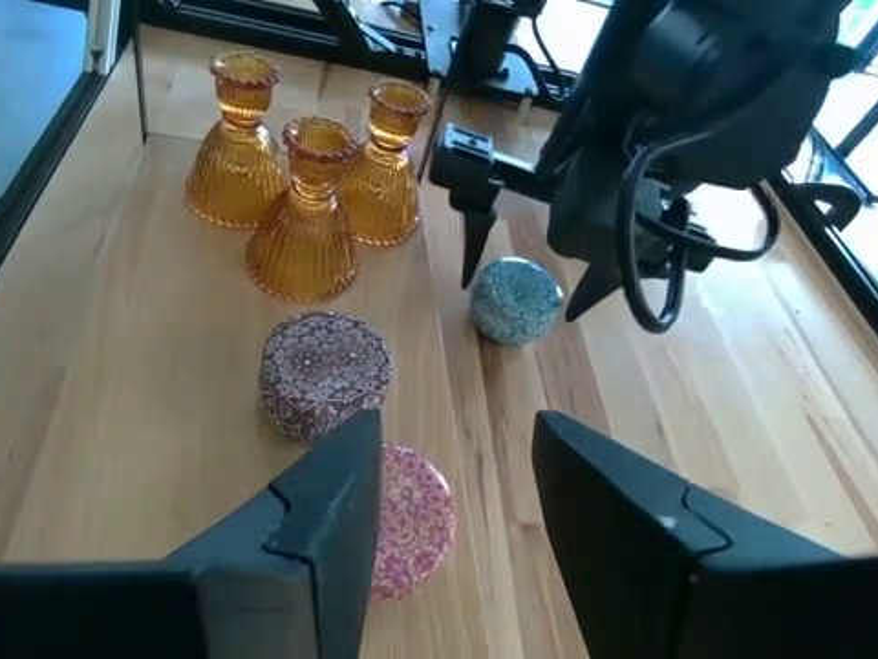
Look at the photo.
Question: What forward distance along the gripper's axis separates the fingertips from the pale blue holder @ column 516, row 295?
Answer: ~11.6 inches

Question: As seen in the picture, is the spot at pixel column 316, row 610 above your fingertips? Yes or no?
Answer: no

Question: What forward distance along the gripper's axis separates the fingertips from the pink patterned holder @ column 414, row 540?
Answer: ~3.8 inches

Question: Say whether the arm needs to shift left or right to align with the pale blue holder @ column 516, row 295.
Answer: right

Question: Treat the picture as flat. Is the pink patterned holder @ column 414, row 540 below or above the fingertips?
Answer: below

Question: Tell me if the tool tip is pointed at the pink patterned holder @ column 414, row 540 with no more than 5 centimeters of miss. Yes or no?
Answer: no

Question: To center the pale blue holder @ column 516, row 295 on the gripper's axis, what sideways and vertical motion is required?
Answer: 2.4 inches to the right and 2.6 inches down

